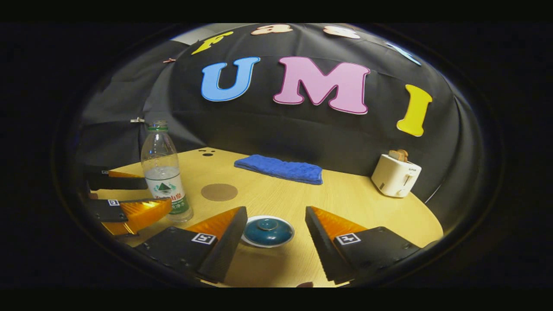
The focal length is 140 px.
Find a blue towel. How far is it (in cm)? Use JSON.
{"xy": [292, 171], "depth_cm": 52.3}
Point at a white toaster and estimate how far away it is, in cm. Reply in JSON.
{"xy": [390, 169], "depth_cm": 39.1}
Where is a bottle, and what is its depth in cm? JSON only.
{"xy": [166, 188], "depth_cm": 16.9}
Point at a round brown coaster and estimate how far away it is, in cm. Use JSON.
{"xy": [216, 191], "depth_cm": 33.8}
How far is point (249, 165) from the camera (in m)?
0.539
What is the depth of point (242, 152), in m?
0.729
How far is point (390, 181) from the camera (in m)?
0.372
